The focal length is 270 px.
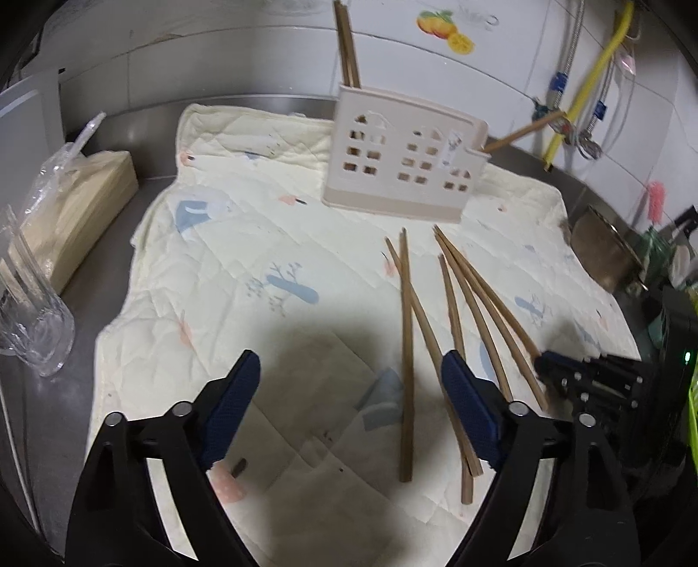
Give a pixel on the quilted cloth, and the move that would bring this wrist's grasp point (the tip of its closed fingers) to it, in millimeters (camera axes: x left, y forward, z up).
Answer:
[244, 244], offset (100, 108, 69)

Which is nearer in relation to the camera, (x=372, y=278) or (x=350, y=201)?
(x=372, y=278)

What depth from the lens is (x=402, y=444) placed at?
0.144 metres

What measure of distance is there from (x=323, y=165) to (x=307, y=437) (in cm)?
32.6

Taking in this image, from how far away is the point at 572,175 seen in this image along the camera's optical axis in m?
0.437

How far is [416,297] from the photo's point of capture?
230 millimetres

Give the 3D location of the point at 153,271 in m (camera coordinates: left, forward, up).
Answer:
(0.174, 0.190, 0.009)

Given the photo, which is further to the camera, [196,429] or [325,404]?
[325,404]

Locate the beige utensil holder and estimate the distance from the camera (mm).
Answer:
[404, 164], 273 mm

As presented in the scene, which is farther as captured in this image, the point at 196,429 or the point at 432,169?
the point at 432,169

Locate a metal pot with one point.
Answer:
(604, 253)

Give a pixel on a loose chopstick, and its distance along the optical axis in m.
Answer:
[407,349], 0.195 m

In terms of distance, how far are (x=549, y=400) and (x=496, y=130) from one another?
439 millimetres

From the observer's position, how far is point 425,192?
30.3 centimetres

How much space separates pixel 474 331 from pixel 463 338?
15 millimetres

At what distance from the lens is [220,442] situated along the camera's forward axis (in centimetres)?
6.4

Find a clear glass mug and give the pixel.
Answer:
(33, 323)

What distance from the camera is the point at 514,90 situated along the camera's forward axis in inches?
12.40

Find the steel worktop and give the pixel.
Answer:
[105, 244]

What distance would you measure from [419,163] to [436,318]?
17.1 centimetres

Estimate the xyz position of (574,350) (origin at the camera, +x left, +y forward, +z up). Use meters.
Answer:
(-0.252, 0.219, -0.078)

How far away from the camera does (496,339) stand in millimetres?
216

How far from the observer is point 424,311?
0.739 ft
